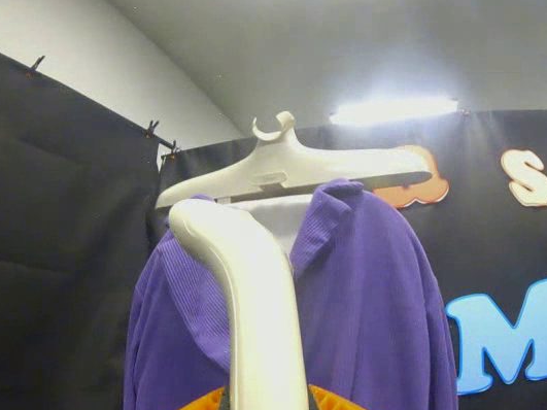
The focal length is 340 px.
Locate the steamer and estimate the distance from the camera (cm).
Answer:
(262,351), 11.4 cm

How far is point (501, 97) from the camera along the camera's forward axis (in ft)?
8.158

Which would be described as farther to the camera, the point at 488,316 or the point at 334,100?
the point at 334,100

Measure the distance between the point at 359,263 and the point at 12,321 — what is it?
76.5 cm

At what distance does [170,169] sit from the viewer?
126.3 cm

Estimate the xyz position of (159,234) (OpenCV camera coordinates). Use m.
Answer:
(-0.381, 0.106, 1.076)

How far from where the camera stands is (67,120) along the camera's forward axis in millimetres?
921

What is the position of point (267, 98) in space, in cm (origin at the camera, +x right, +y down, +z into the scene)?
(-5.4, -115.7, 304.6)

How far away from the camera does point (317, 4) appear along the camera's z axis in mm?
1883

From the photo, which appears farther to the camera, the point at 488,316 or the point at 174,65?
the point at 174,65

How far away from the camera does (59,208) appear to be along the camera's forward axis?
2.614 feet

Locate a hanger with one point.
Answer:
(297,167)

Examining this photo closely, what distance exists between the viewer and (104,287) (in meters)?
0.848

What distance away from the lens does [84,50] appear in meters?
1.472

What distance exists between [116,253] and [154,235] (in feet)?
0.565

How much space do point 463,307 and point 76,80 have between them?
1.931m

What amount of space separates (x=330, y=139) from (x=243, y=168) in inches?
29.11

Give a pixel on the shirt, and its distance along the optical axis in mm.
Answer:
(370, 310), 289 mm

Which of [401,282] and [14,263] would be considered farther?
[14,263]

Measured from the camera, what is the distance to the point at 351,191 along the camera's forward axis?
1.176 feet
